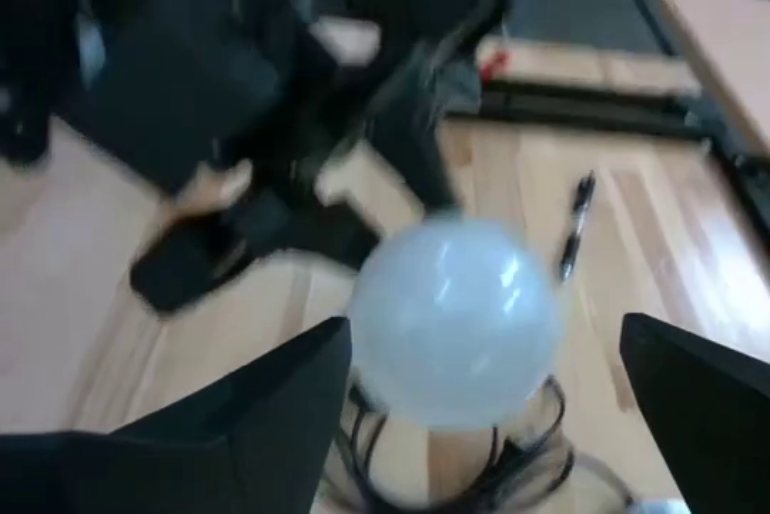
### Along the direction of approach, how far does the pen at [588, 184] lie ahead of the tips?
That'd be 367 millimetres.

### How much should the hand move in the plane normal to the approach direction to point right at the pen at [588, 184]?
Move 123 millimetres right and 43 millimetres down.

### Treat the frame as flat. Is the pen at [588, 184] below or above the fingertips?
In the frame, the pen at [588, 184] is above the fingertips.

